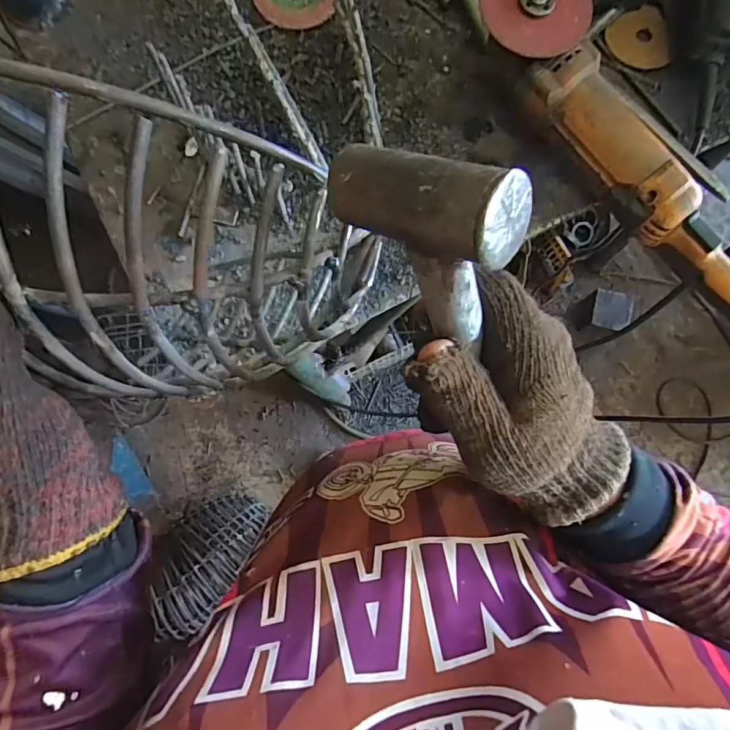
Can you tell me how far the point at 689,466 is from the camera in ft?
4.04

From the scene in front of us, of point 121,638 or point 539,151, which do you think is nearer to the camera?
point 121,638

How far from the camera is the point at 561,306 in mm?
1300

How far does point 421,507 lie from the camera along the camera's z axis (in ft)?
0.98

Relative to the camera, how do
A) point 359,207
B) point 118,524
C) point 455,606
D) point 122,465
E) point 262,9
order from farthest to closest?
1. point 122,465
2. point 262,9
3. point 118,524
4. point 455,606
5. point 359,207

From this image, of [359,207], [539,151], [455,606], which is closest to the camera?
[359,207]

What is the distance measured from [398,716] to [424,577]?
78mm

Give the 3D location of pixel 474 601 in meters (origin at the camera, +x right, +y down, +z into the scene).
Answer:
(0.058, 0.124, 0.244)

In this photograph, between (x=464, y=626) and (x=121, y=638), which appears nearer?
(x=464, y=626)

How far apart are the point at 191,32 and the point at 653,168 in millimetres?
462

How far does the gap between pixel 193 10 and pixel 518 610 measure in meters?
0.61

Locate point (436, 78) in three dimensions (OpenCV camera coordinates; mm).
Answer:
(76, -287, 503)

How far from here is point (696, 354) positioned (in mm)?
1265

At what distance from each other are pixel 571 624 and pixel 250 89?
533mm

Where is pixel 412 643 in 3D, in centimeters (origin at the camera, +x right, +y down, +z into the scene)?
(2.4, 13.5, 22.7)

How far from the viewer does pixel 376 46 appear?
1.674ft

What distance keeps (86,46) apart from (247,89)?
16.5 centimetres

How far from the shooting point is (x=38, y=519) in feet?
0.78

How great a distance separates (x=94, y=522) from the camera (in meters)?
0.26

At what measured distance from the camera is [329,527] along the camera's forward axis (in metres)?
0.30

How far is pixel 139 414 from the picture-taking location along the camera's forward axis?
136.6 centimetres

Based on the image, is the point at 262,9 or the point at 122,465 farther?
the point at 122,465

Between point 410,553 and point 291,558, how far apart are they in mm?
71
